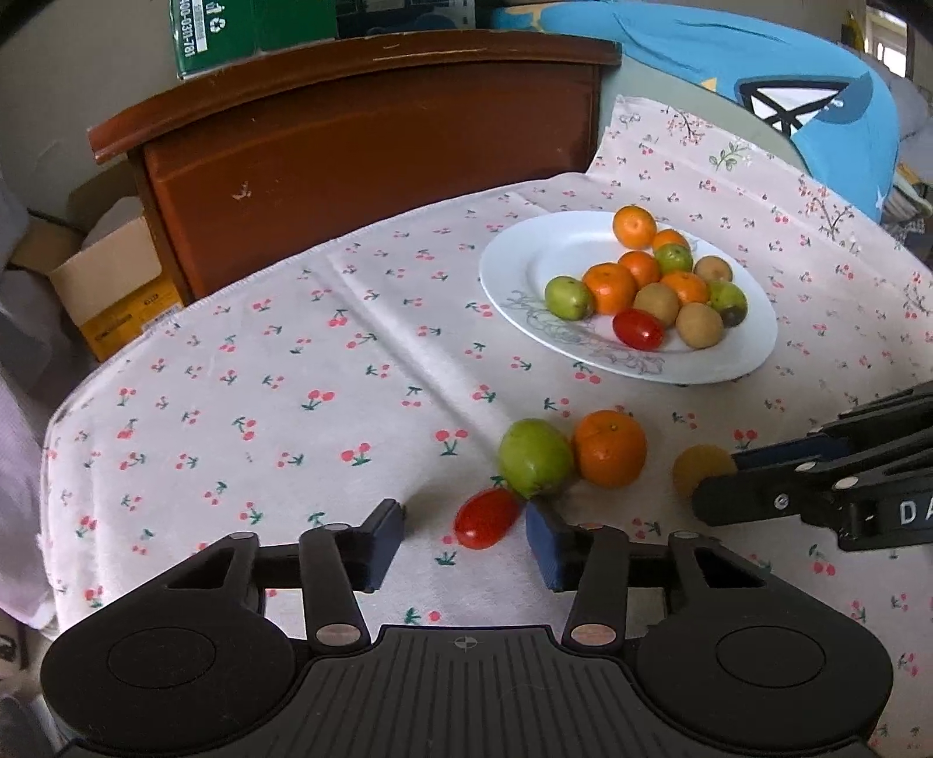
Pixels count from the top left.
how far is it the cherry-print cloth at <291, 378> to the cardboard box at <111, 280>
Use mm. It's about 298 millimeters.
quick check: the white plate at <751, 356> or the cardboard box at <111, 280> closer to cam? It looks like the white plate is nearer.
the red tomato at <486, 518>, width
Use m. roughly 0.02 meters
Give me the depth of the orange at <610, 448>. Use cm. Close to 17 centimeters.
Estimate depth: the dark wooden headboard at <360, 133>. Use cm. I'd say 29 centimeters.
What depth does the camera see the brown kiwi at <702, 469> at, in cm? The camera is 15 centimeters from the brown kiwi at <702, 469>.
